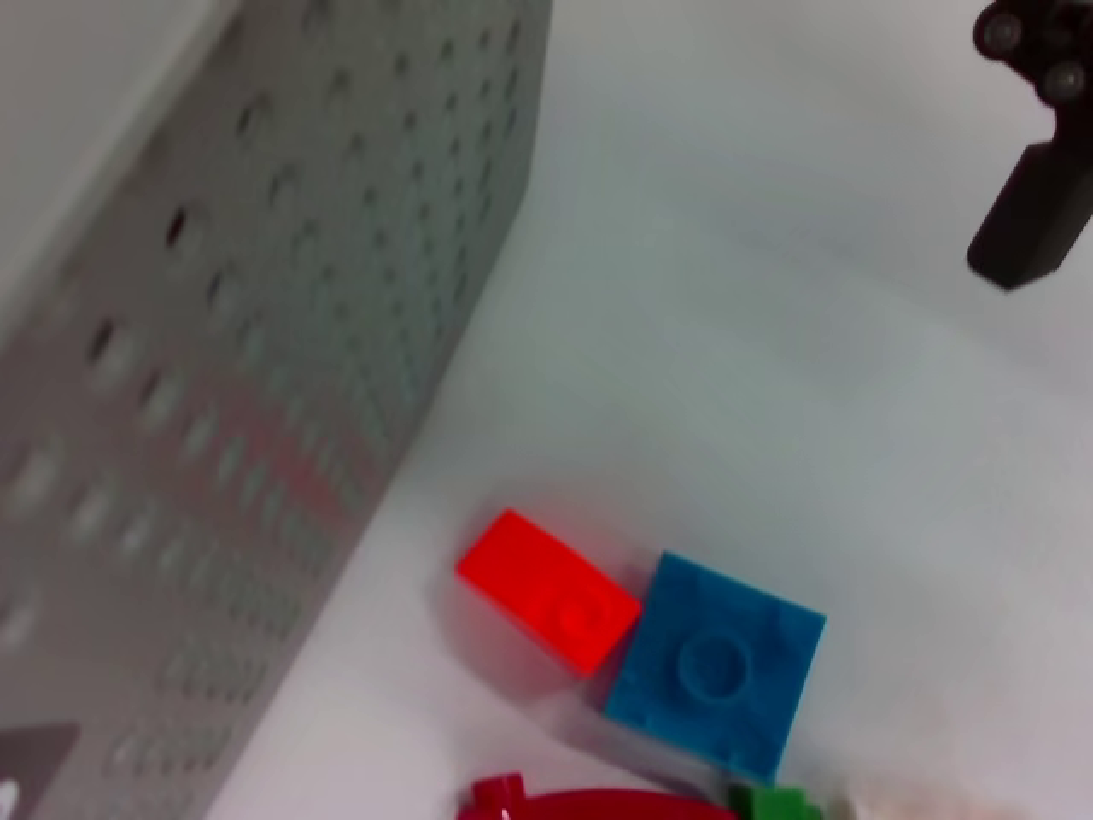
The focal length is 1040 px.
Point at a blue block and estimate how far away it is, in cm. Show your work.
Position in the image: (719, 656)
Opposite edges: (686, 749), (749, 587)
Size in the image = sqrt((749 - 686)^2 + (749 - 587)^2) = 174 px
Real size: about 3.1 cm
Depth = focal length * real size / size in the image = 1040 * 3.1 / 174 = 18.5 cm
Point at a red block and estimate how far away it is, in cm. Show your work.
Position in the image: (521, 568)
Opposite edges: (483, 535), (618, 643)
Size in the image = sqrt((618 - 483)^2 + (643 - 535)^2) = 173 px
Real size: about 3.2 cm
Depth = focal length * real size / size in the image = 1040 * 3.2 / 173 = 19.2 cm
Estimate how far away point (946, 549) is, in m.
0.21
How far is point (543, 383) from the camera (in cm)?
21.2
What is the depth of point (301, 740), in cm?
19.1
